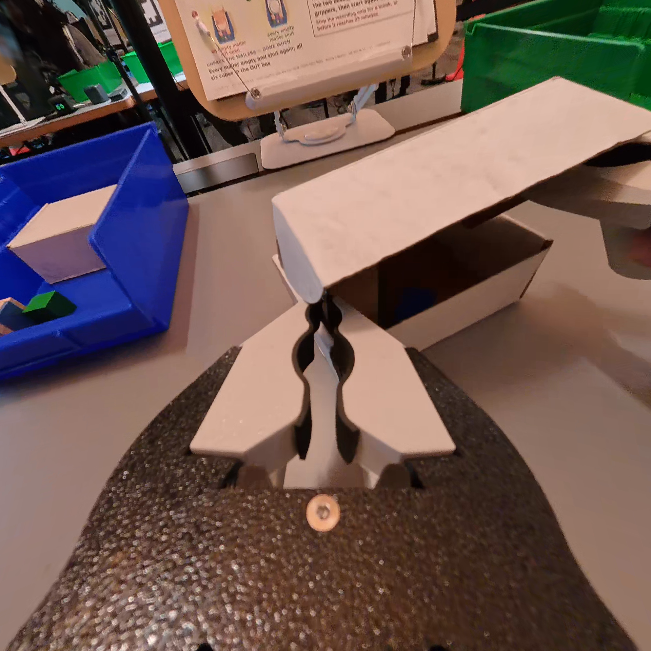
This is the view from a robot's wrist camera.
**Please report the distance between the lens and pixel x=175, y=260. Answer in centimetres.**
31.6 centimetres

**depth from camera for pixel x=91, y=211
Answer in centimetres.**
32.6 centimetres

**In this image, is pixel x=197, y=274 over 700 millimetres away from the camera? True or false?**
false

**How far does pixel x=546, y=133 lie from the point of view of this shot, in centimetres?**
11.2 centimetres

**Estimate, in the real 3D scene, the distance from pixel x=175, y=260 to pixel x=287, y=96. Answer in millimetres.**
245 millimetres

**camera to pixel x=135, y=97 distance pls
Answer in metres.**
1.181 metres

